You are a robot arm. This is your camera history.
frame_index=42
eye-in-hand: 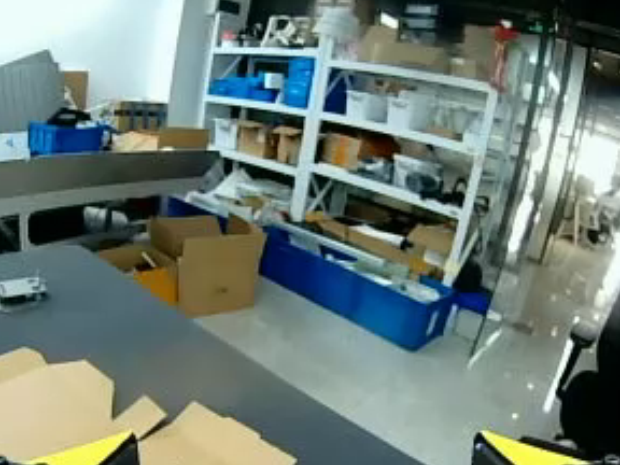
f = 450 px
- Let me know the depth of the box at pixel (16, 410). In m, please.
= 0.38
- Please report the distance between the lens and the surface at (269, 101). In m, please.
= 3.24
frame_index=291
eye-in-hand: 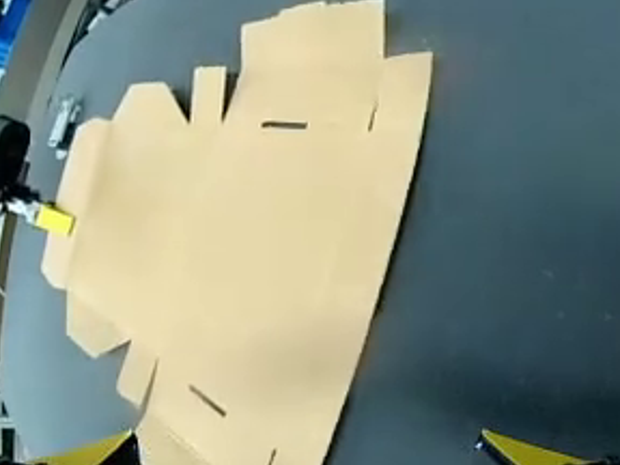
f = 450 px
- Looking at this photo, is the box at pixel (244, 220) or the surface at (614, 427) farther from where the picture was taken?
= box at pixel (244, 220)
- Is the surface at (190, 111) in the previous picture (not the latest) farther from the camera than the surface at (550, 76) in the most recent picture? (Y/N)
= Y.
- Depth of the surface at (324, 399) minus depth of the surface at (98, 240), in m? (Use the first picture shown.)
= -0.54
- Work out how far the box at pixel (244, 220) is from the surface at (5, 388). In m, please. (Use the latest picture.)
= 0.68
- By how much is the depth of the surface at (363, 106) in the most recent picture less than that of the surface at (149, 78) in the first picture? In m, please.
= 3.32
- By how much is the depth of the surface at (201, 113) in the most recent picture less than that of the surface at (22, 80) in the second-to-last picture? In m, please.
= 2.20
